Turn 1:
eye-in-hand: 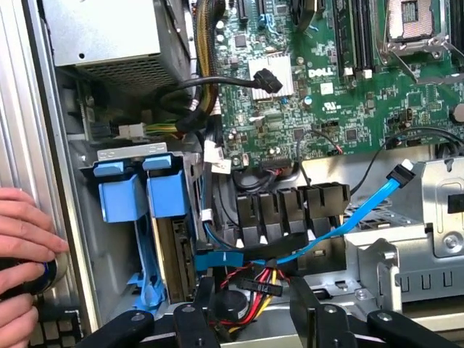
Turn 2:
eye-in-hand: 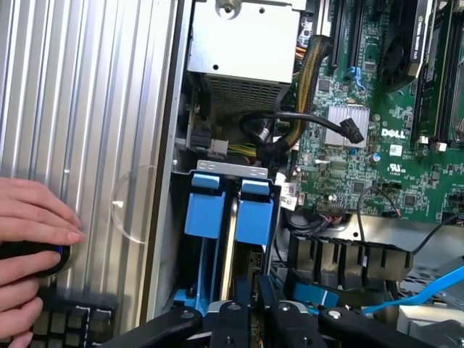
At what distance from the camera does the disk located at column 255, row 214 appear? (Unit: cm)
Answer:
17.9 cm
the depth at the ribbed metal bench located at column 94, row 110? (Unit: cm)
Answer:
34.2 cm
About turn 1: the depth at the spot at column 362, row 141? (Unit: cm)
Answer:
31.9 cm
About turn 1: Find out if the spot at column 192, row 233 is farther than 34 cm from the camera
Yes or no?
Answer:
no
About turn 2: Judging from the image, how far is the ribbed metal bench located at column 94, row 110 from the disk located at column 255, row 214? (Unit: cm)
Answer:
26.5 cm
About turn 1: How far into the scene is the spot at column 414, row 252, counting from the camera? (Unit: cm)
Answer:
24.8 cm
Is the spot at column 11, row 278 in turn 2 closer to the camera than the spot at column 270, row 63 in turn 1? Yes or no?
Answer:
yes
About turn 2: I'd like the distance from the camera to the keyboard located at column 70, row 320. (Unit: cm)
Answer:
30.6 cm
